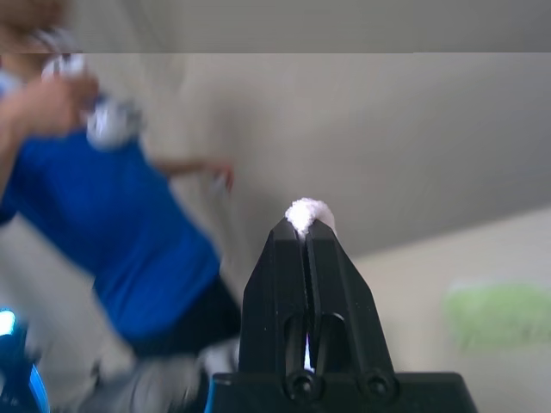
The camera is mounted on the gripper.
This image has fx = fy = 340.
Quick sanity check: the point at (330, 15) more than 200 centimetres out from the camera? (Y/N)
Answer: N
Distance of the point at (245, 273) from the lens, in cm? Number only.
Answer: 134.0
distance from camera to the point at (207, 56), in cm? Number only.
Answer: 109.8
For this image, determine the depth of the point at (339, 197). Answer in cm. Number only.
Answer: 118.5
